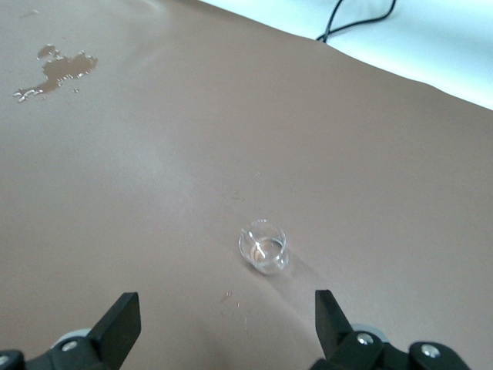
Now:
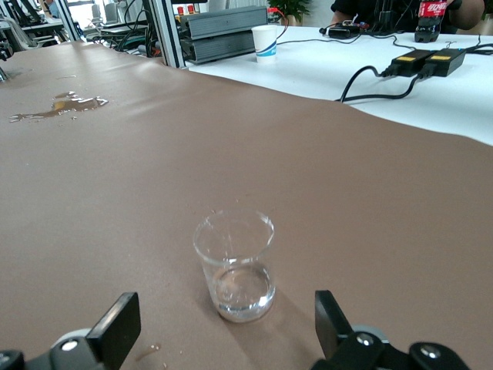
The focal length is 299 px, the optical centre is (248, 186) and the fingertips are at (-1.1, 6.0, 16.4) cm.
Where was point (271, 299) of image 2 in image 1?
[287, 258]
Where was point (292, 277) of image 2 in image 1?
[297, 240]
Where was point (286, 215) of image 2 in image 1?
[287, 191]
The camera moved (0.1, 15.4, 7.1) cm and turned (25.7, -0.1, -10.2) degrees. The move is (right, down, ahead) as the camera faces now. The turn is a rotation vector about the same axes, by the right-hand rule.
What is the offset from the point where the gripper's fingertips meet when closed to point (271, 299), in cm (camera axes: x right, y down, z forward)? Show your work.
Same point in image 1: (287, 258)
Lens distortion: small
Without the rotation = (287, 258) rotated by (-25.7, 0.1, 10.2) degrees = (267, 438)
Shift in y = 438 − 299 = 139 px
Pixels from centre = 438 − 186 = 252 px
Depth = (focal length × move down − pixels from centre × move ahead) ÷ shift = (299 × 15.4 − 252 × 7.1) ÷ 139 = (4604.6 − 1789.2) ÷ 139 = 2815.4 ÷ 139 = 20.3 cm
Right of the camera = (x − centre x) × depth ÷ focal length = (271 − 248) × 20.3 ÷ 299 = 1.6 cm
Down from the camera = (y − centre y) × depth ÷ focal length = (299 − 186) × 20.3 ÷ 299 = 7.7 cm
From the fingertips = (right, down, depth) − fingertips = (1.6, 7.7, 20.3) − (-1.1, 6.0, 16.4) = (2.7, 1.7, 3.9) cm
Would the fingertips close on that exact spot? no
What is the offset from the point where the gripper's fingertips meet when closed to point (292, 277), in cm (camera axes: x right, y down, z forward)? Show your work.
Same point in image 1: (297, 240)
Lens distortion: small
Without the rotation = (297, 240) rotated by (-25.7, 0.1, 10.2) degrees = (282, 413)
Shift in y = 413 − 277 = 136 px
Pixels from centre = 413 − 186 = 227 px
Depth = (focal length × move down − pixels from centre × move ahead) ÷ shift = (299 × 15.4 − 227 × 7.1) ÷ 136 = (4604.6 − 1611.7) ÷ 136 = 2992.9 ÷ 136 = 22.0 cm
Right of the camera = (x − centre x) × depth ÷ focal length = (292 − 248) × 22.0 ÷ 299 = 3.2 cm
Down from the camera = (y − centre y) × depth ÷ focal length = (277 − 186) × 22.0 ÷ 299 = 6.7 cm
From the fingertips = (right, down, depth) − fingertips = (3.2, 6.7, 22.0) − (-1.1, 6.0, 16.4) = (4.3, 0.7, 5.6) cm
Would the fingertips close on that exact spot? no
